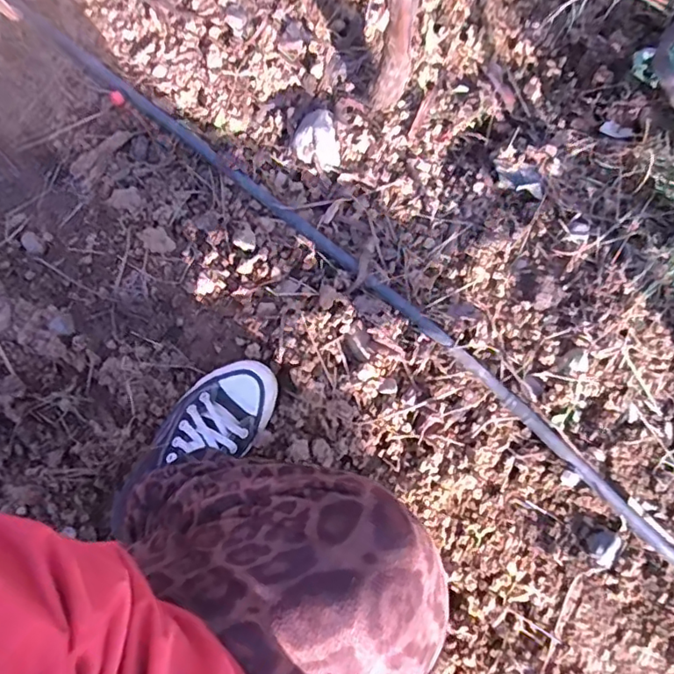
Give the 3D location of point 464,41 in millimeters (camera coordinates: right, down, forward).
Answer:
(169, -391, 730)

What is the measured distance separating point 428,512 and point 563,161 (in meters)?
0.465

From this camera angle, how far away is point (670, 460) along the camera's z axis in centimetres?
61.2

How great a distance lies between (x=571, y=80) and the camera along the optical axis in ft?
2.392

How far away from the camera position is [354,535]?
0.273m

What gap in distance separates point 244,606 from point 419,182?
0.545m

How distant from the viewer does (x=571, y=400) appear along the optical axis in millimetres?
627

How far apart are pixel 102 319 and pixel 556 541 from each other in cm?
56.4

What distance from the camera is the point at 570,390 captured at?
624 mm

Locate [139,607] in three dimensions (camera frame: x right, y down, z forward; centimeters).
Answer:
(-8.0, 10.9, 22.2)

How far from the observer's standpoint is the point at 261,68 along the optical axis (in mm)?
716

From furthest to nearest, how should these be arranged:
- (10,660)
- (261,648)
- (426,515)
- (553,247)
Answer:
(553,247) → (426,515) → (261,648) → (10,660)

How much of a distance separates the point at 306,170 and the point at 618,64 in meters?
0.424

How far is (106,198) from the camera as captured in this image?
659 mm

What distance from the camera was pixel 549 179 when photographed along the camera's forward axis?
68.5cm

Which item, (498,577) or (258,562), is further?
(498,577)

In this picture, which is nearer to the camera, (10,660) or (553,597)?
(10,660)

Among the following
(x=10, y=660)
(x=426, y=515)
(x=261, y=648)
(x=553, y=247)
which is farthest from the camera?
(x=553, y=247)

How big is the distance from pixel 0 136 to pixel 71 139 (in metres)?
0.080

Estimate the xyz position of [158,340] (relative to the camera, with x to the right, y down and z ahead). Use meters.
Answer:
(-0.207, 0.004, 0.640)

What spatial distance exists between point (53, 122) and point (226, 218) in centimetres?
24.6

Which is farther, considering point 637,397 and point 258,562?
point 637,397

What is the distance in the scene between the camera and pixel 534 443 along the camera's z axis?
2.023ft
